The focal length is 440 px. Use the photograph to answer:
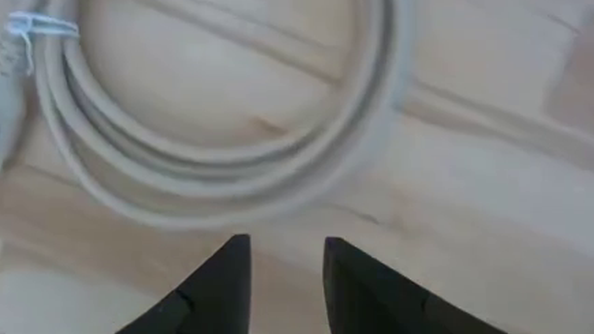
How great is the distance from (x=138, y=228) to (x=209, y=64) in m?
0.075

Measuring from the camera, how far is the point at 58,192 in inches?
6.99

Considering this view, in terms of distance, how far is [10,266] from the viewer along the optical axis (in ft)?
0.589

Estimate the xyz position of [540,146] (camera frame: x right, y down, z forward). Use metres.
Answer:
(0.099, -0.008, 0.195)

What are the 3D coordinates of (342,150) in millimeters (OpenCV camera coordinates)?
(18, -7, 187)

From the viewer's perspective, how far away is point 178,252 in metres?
0.186

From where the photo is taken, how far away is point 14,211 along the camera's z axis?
0.177 m

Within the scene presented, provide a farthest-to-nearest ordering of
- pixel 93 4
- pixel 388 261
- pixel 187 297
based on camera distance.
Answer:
pixel 388 261
pixel 93 4
pixel 187 297

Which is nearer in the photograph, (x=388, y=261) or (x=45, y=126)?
(x=45, y=126)

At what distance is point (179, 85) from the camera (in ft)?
0.581

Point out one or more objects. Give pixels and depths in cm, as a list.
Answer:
- beige coil (217,93): 17.9 cm

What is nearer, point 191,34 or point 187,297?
point 187,297

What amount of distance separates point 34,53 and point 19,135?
0.112ft

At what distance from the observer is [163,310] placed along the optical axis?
2.61 inches

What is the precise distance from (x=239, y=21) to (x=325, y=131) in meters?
0.056

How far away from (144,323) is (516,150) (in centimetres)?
17.7

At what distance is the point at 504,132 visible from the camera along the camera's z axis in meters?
0.193

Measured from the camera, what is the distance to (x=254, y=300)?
0.193 m
